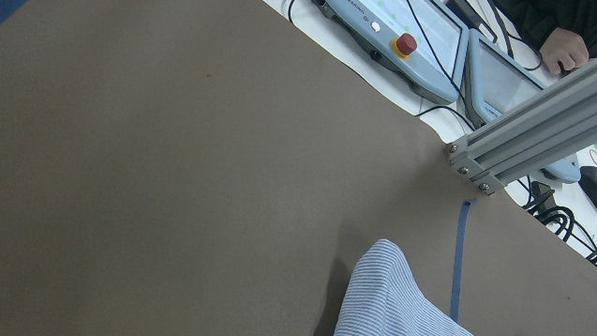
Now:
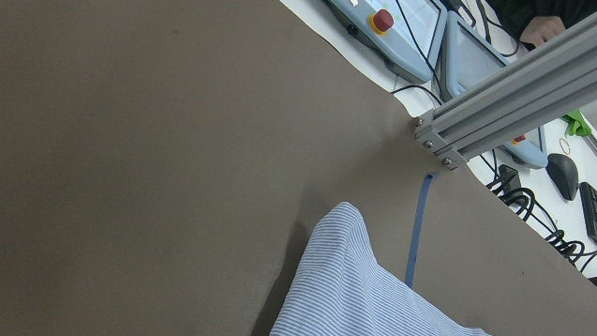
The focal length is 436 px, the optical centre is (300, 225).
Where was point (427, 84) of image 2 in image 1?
[453, 105]
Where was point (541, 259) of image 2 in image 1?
[585, 282]
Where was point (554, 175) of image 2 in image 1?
[587, 188]
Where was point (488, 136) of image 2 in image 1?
[527, 160]
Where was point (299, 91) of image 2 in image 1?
[330, 125]
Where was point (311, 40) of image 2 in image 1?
[339, 72]
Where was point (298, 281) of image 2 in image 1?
[341, 325]
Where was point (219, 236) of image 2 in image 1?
[259, 282]
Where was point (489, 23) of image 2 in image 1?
[510, 38]
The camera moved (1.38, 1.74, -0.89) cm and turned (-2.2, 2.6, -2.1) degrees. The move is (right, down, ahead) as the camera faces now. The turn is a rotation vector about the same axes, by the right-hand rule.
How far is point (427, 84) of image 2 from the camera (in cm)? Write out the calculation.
Same point in image 1: (453, 105)
Lens distortion: small
With the camera's turn undone = (453, 105) rotated by (2.2, -2.6, 2.1) degrees = (437, 94)
Shift in x = 437 − 427 = 10 px
Pixels from centre = 437 − 300 = 137 px
Depth = (focal length × move right − pixels from centre × move ahead) / shift = (436 × 1.38 − 137 × (-0.89)) / 10 = (601.68 − (-121.93)) / 10 = 723.61 / 10 = 72.4 cm
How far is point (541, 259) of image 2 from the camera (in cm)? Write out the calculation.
Same point in image 1: (585, 282)
Lens distortion: small
With the camera's turn undone = (585, 282) rotated by (2.2, -2.6, 2.1) degrees = (554, 273)
Shift in y = 273 − 259 = 14 px
Pixels from centre = 273 − 225 = 48 px
Depth = (focal length × move down − pixels from centre × move ahead) / shift = (436 × 1.74 − 48 × (-0.89)) / 14 = (758.64 − (-42.72)) / 14 = 801.36 / 14 = 57.2 cm
